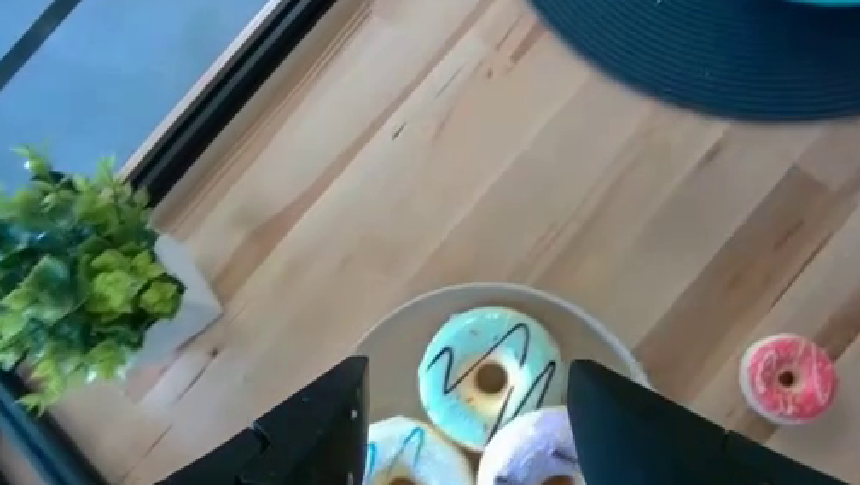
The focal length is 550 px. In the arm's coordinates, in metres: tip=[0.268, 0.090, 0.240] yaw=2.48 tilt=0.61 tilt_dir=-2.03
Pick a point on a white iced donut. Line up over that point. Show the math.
White iced donut: pixel (490, 371)
Going straight down, the gripper lands at: (501, 414)
Error right in the picture ≈ -0.005 m
Error up in the picture ≈ 0.025 m
Picture right, in the arm's axes = (cos(yaw), sin(yaw)) = (cos(2.48), sin(2.48)) = (-0.789, 0.614)
Picture up, in the arm's axes = (-sin(yaw), cos(yaw)) = (-0.614, -0.789)
Move = error right × picture right + error up × picture up = -0.005 × (-0.789, 0.614) + 0.025 × (-0.614, -0.789) = (-0.011, -0.023) m
Goal = tip + move = (0.268, 0.090) + (-0.011, -0.023) = (0.257, 0.067) m
Length of the move = √((-0.011)² + (-0.023)²) = 0.025 m
Lined up before moving (within 0.02 m)? 0.025 ≥ 0.02, so no
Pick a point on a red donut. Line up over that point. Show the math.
Red donut: pixel (787, 369)
Going straight down, the gripper lands at: (501, 414)
Error right in the picture ≈ 0.162 m
Error up in the picture ≈ 0.023 m
Picture right, in the arm's axes = (cos(yaw), sin(yaw)) = (cos(2.48), sin(2.48)) = (-0.789, 0.614)
Picture up, in the arm's axes = (-sin(yaw), cos(yaw)) = (-0.614, -0.789)
Move = error right × picture right + error up × picture up = 0.162 × (-0.789, 0.614) + 0.023 × (-0.614, -0.789) = (-0.142, 0.081) m
Goal = tip + move = (0.268, 0.090) + (-0.142, 0.081) = (0.126, 0.171) m
Length of the move = √((-0.142)² + 0.081²) = 0.163 m
Lined up before moving (within 0.02 m)? 0.163 ≥ 0.02, so no
